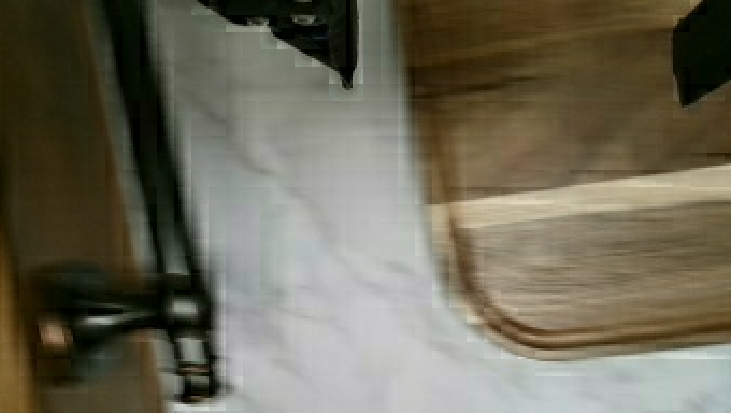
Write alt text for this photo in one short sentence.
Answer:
A blurry close-up of a pale marbled surface with wooden and dark metal objects around it.
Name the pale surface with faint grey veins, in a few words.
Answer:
A marble-look countertop
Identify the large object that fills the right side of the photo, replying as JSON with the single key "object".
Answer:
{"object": "wooden cutting board"}
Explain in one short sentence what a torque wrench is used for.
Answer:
A torque wrench is used to tighten bolts or nuts to a specific torque.
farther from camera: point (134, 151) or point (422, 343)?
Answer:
Point (422, 343) is the farther one.
